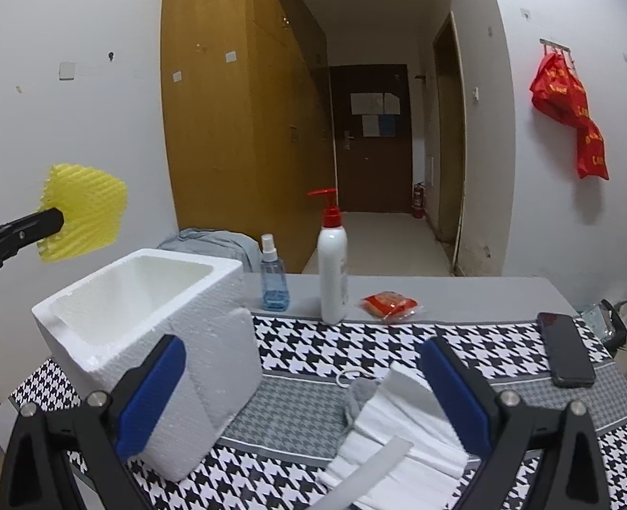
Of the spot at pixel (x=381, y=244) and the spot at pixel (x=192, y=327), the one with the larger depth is the spot at pixel (x=381, y=244).
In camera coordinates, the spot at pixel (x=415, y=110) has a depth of 3.2 m.
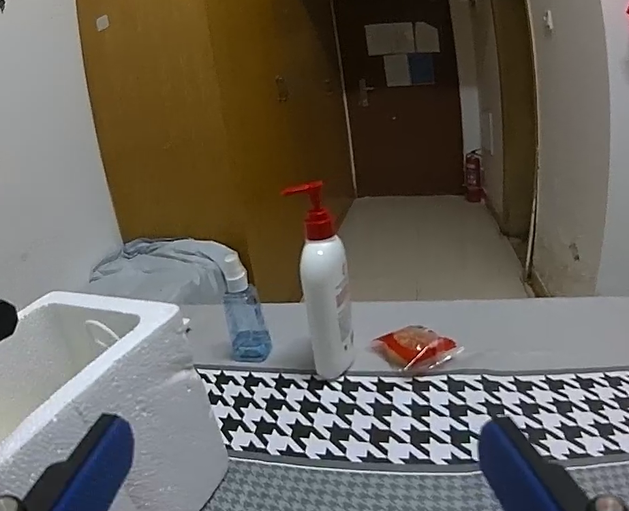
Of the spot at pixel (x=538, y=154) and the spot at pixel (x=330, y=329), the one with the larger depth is the spot at pixel (x=538, y=154).
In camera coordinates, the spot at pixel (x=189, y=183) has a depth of 1.5 m.
